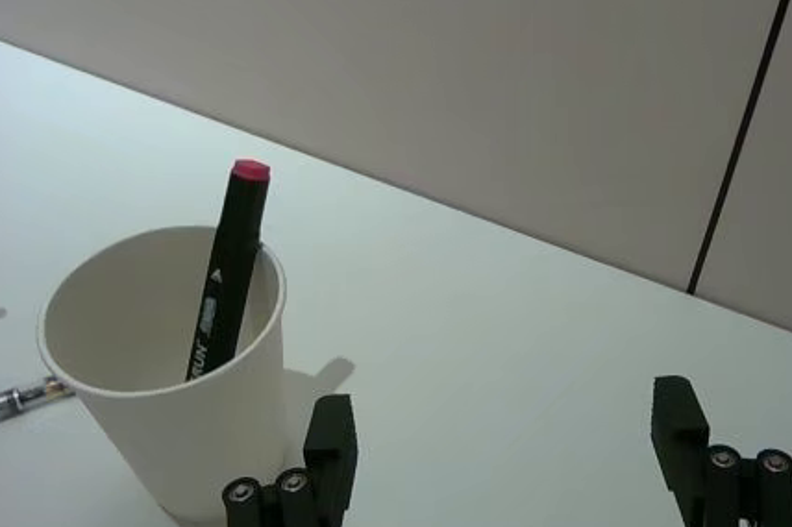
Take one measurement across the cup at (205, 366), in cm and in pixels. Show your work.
True size ≈ 12.3 cm
Edge pixels: (109, 248), (282, 460)
Size in the image = √((282 - 109)² + (460 - 248)²) = 274 px
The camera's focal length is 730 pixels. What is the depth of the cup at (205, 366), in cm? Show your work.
Depth = focal length × true size / size in the image = 730 × 12.3 / 274 = 32.8 cm
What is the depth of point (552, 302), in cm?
44.2
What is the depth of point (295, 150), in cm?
55.0
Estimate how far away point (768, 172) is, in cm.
37.7
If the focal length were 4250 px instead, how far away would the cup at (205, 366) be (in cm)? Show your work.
Depth = focal length × true size / size in the image = 4250 × 12.3 / 274 = 190.8 cm
